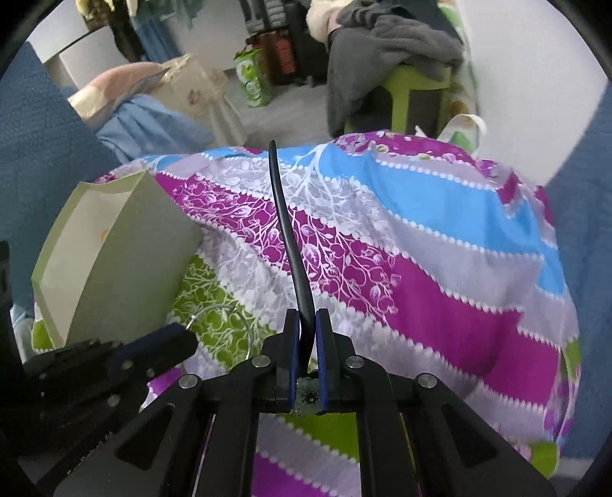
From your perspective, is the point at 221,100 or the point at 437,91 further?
the point at 221,100

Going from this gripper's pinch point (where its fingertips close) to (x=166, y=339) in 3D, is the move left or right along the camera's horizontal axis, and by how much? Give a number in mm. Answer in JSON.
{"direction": "left", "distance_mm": 78}

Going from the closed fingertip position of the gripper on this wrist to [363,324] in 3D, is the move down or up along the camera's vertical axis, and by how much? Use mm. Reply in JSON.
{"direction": "down", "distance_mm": 21}

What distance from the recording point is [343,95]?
1.714 ft

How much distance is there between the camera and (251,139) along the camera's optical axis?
102.4cm

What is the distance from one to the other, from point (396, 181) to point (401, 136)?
95 millimetres

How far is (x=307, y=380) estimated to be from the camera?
10.4 centimetres

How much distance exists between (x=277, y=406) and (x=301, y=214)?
0.631 feet

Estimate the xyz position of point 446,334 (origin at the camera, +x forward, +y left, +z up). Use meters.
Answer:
(0.160, -0.118, -0.065)

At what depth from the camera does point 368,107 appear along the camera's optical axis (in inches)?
23.74

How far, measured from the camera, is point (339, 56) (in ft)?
1.50

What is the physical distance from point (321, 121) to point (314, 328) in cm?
112.8

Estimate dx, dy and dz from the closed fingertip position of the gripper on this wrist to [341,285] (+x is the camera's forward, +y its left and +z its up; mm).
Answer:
(73, -31, 10)

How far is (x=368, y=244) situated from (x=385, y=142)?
0.15 m

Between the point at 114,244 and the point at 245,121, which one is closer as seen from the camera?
the point at 114,244

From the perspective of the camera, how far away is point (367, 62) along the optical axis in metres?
0.38

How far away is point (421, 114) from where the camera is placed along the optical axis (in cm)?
49.0

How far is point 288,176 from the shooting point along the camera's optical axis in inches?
10.17

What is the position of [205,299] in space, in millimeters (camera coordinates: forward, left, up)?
(214, 97, -43)

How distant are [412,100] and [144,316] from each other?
655 mm

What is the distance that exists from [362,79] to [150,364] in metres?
0.62

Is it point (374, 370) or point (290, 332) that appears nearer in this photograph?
point (374, 370)

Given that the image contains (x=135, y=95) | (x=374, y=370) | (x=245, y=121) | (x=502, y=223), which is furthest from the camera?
(x=245, y=121)

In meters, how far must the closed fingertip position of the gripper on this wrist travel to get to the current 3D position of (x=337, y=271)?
0.09

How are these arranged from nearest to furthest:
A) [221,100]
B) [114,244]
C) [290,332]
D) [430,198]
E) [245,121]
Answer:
1. [290,332]
2. [114,244]
3. [430,198]
4. [221,100]
5. [245,121]

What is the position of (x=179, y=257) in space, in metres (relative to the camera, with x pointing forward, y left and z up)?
(0.217, 0.127, -0.002)

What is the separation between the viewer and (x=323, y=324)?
10.6 cm
